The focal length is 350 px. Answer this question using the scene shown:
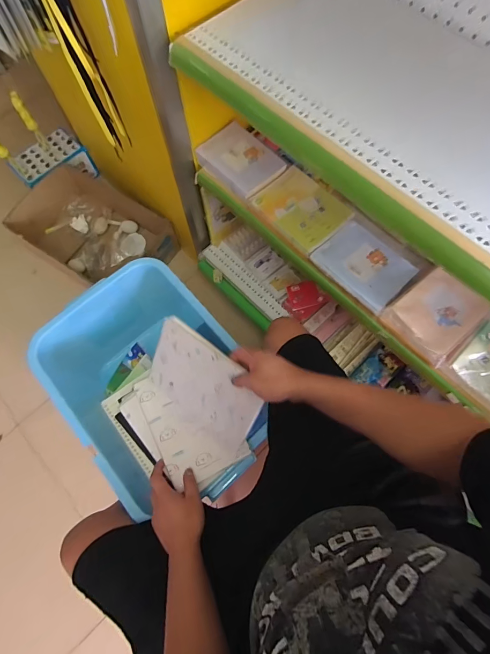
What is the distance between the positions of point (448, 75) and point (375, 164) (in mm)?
313

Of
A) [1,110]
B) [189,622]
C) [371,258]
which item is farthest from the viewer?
[1,110]

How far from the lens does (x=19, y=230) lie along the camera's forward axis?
122.9cm

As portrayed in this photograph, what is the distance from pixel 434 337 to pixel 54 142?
145.4 centimetres

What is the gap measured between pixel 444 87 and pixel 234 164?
40.8 cm

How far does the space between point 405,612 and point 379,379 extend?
72.7 cm

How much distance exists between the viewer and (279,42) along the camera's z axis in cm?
76.8

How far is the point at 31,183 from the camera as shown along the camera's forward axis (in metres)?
1.25

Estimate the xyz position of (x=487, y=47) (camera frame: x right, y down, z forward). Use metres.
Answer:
(0.386, -0.446, 0.561)

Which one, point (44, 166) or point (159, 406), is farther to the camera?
point (44, 166)

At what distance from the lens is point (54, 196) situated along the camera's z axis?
128.5 centimetres

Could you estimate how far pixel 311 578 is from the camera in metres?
0.33

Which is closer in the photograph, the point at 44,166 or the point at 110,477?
the point at 110,477

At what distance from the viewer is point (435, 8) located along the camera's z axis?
22.72 inches

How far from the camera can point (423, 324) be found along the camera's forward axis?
25.52 inches

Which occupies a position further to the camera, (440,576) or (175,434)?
(175,434)

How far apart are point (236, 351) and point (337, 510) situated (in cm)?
25.2

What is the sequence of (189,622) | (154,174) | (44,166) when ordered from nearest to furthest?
(189,622)
(154,174)
(44,166)

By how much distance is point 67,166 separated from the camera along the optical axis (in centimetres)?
128.1

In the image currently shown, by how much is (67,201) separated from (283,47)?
3.082 ft

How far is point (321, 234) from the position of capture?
2.479 ft

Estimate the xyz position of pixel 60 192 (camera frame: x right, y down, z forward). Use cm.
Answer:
(-68.6, -49.9, 129.4)

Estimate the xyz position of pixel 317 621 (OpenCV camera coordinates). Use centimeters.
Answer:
(6.0, 24.4, 28.7)
